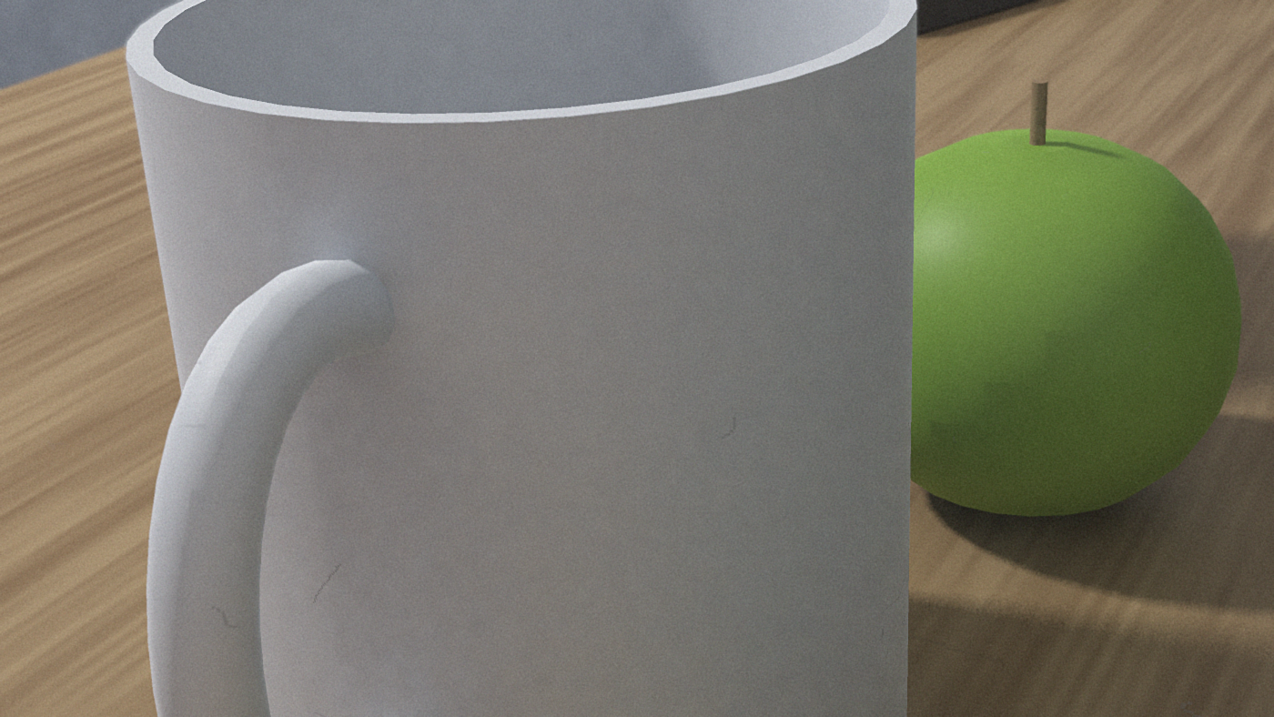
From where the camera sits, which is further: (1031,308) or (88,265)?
(88,265)

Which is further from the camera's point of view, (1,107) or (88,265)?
(1,107)

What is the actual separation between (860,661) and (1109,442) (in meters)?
0.075

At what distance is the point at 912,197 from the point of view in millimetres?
213

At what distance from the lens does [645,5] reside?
0.838 feet

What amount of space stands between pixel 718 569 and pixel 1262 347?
0.202 meters

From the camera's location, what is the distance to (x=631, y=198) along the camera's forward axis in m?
0.178

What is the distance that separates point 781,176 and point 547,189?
25mm

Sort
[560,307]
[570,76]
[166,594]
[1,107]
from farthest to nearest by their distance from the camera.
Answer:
[1,107]
[570,76]
[560,307]
[166,594]

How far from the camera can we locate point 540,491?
0.189m

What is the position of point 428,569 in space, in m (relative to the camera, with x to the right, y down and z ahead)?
(-0.022, 0.023, 0.195)

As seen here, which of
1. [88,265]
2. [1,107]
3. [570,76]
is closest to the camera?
[570,76]

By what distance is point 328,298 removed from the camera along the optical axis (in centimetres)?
17.3

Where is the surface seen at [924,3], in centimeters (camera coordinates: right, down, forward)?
(9.3, -11.6, 59.2)

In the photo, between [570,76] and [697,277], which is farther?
[570,76]

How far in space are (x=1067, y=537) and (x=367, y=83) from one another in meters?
0.135

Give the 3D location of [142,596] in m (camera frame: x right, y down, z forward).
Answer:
(-0.080, 0.039, 0.294)

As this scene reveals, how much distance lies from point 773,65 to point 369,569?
0.093 meters

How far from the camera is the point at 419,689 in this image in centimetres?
20.2

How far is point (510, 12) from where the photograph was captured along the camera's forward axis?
0.258 m

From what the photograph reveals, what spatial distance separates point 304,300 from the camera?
170 millimetres

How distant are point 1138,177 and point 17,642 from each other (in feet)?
0.619

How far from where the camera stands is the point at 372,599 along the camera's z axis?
19.9 cm
